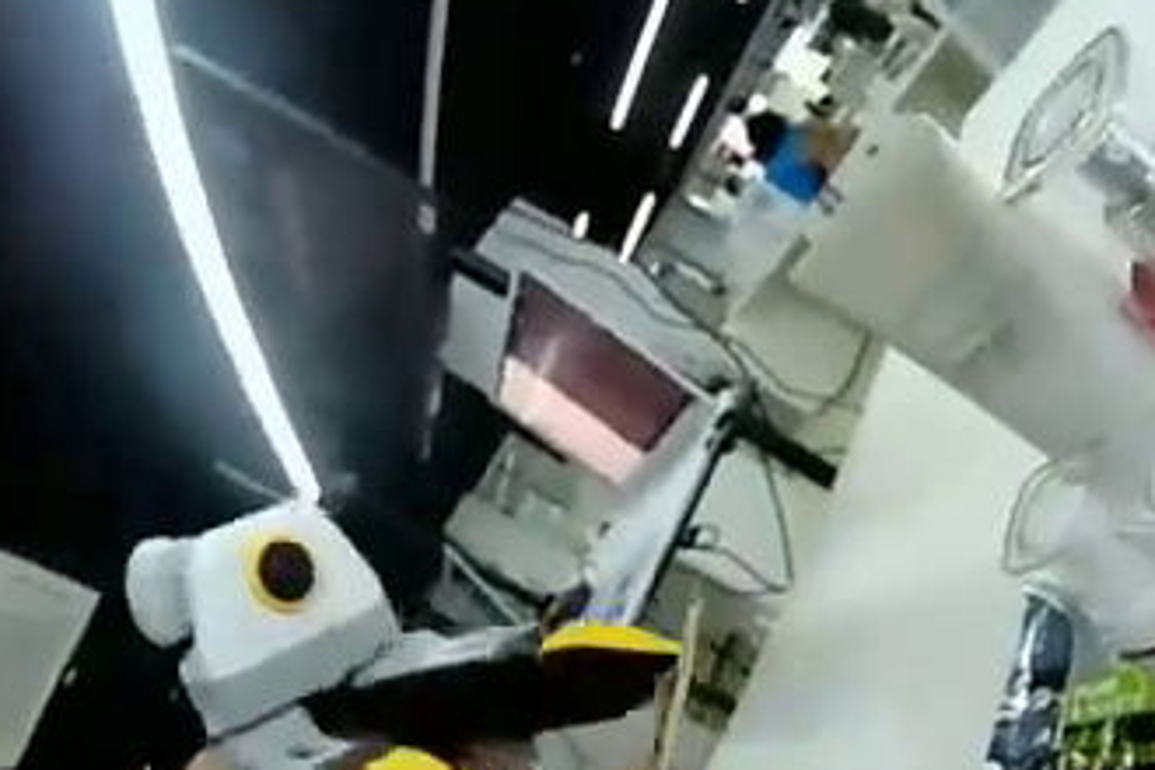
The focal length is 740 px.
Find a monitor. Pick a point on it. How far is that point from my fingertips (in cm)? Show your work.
Where the fingertips would meet: pixel (704, 762), depth ≈ 12.8 cm
Monitor: pixel (579, 386), depth ≈ 83.3 cm
Ahead = object depth − fingertip depth = 83.3 − 12.8 = 70.5 cm
Right of the fingertips ≈ -8.4 cm
Down from the fingertips ≈ -14.1 cm
Distance = √(ahead² + right² + down²) = √(70.5² + (-8.4)² + (-14.1)²) = 72.4 cm
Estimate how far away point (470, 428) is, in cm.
528.4
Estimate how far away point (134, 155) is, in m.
1.878
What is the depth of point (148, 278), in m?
2.297
